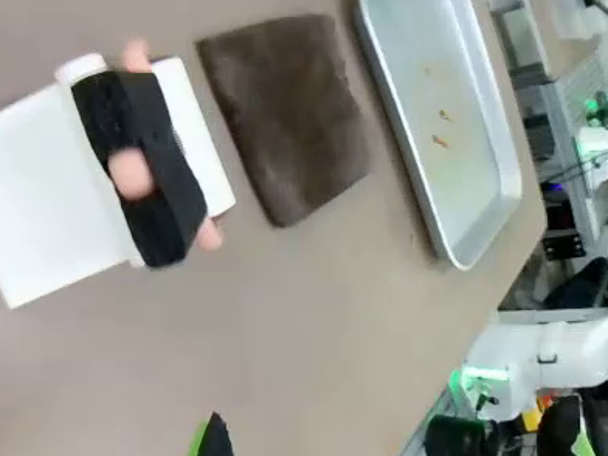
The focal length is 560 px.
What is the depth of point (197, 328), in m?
0.393
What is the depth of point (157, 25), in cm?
38.5
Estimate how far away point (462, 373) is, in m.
0.944
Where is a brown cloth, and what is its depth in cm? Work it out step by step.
Location: (273, 72)
Edges: (262, 23), (322, 204)
Size in pixels = √((322 − 262)² + (204 − 23)²) = 191 px
Physical size ≈ 16.8 cm
Distance = focal length × physical size / size in pixels = 560 × 16.8 / 191 = 49.3 cm
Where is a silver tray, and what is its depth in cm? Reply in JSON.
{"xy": [425, 48], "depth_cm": 69.3}
